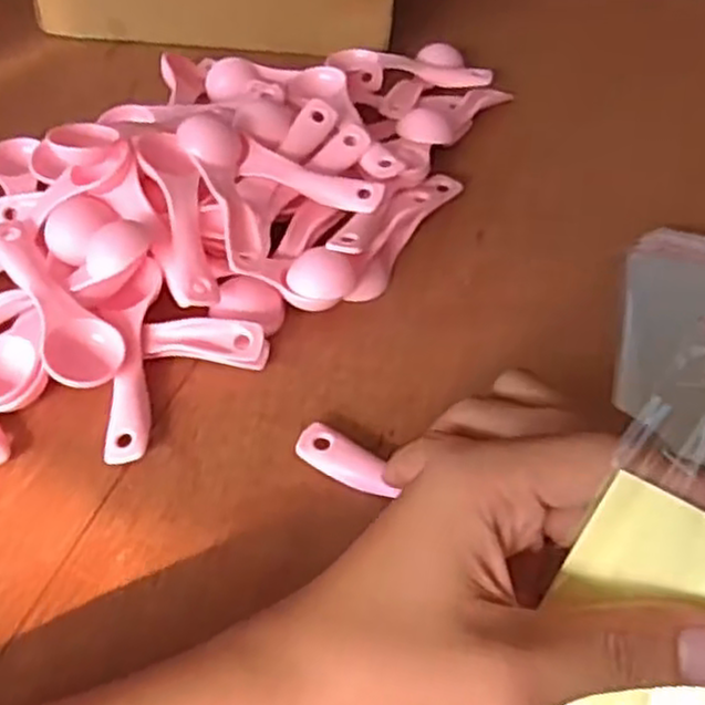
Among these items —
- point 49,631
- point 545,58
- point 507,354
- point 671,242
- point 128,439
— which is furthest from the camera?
point 545,58

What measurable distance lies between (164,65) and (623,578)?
1.503 ft

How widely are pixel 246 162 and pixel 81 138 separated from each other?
0.090 m

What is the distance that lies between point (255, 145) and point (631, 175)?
244 millimetres

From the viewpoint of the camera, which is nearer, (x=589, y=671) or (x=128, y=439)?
(x=589, y=671)

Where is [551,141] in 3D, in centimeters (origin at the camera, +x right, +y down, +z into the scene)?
(13.4, -14.2, 54.6)

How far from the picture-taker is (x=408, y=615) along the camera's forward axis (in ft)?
0.703

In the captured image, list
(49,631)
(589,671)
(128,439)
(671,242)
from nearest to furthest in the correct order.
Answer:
(589,671) → (49,631) → (128,439) → (671,242)

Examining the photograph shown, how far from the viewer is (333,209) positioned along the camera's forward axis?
0.460 meters

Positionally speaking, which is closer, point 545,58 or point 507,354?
point 507,354

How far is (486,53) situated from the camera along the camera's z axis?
0.611 m

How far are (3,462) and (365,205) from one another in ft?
0.731

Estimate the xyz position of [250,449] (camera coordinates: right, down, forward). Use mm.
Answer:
(-47, 45, 377)

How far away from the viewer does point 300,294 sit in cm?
41.7

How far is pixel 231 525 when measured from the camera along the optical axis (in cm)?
35.1

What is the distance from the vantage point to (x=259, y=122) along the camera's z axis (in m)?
0.477

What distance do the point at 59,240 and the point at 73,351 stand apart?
0.252 feet

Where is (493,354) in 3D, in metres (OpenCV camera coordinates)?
(0.070, 0.001, 0.411)

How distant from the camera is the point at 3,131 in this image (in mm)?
525

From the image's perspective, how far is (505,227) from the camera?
1.582 feet

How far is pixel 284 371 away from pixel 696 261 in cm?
23.8

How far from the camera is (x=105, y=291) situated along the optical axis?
1.341ft

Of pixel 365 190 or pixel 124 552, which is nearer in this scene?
pixel 124 552
